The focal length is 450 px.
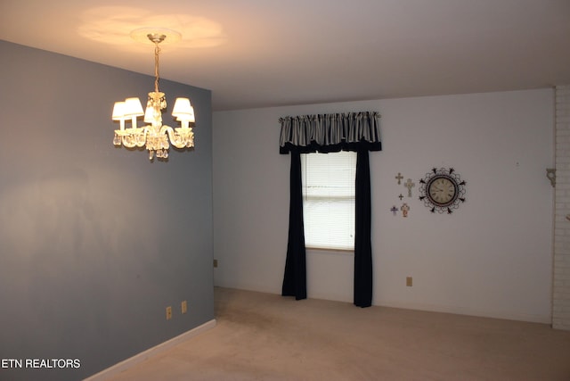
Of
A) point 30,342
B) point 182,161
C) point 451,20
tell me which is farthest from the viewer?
point 182,161

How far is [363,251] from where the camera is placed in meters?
5.49

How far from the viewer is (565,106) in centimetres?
465

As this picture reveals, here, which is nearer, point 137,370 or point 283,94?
point 137,370

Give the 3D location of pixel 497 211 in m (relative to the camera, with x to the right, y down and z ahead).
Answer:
(2.37, 0.23, 5.04)

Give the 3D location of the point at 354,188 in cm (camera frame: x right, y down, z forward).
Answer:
(87, -2, 562)

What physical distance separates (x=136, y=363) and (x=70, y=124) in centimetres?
209

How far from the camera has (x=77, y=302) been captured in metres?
3.41

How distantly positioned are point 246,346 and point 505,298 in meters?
2.92

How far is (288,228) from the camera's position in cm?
606

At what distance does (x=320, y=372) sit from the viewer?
372cm

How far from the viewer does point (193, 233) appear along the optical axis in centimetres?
461

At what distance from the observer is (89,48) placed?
3.15m

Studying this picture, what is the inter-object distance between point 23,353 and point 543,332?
4674mm

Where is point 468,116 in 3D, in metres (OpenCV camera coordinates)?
(2.09, -0.84, 5.12)

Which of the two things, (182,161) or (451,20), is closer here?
(451,20)

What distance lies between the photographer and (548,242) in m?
4.85

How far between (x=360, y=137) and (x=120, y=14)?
11.5 ft

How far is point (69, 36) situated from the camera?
9.37 ft

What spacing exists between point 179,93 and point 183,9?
2083 mm

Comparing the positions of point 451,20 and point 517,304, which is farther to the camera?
point 517,304

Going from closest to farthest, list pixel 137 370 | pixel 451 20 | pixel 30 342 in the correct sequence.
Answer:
pixel 451 20 → pixel 30 342 → pixel 137 370

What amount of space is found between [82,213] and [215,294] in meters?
3.07
